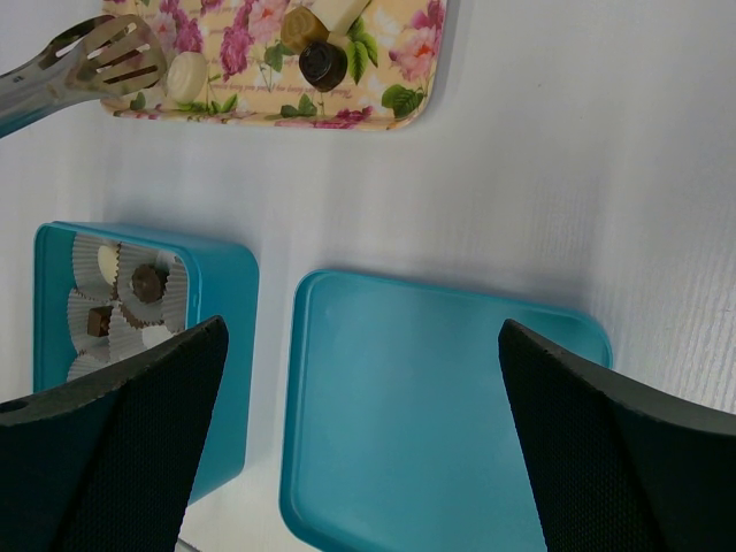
The chocolate @ x=323, y=62 — how wide is it in reality?
A: 18 mm
B: 44 mm
C: 28 mm
D: 12 mm
C
The lid @ x=405, y=460 and the flowery tray @ x=257, y=86: distance?
A: 127 mm
B: 263 mm
B
